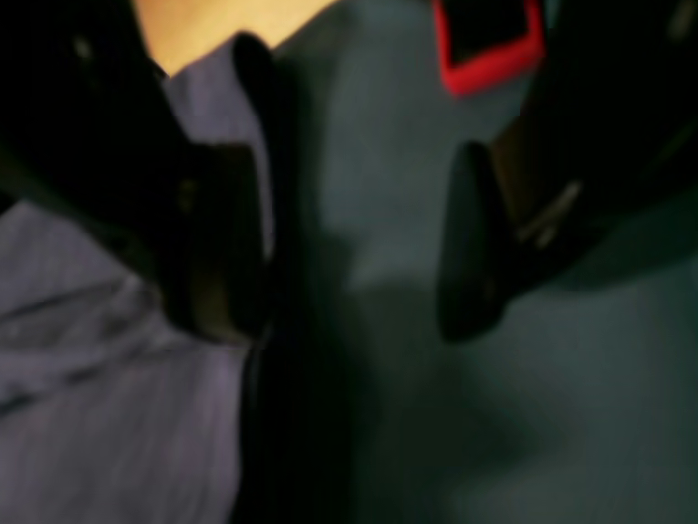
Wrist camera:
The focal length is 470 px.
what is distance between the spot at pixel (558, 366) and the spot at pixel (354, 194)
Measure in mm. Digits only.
81
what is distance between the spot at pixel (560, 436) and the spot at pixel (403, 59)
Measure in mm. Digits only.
121
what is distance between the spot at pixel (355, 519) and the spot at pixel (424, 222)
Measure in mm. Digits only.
88
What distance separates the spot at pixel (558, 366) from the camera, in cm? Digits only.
11.3
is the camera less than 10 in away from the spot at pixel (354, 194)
Yes.
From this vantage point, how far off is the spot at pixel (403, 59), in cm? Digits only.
15.7
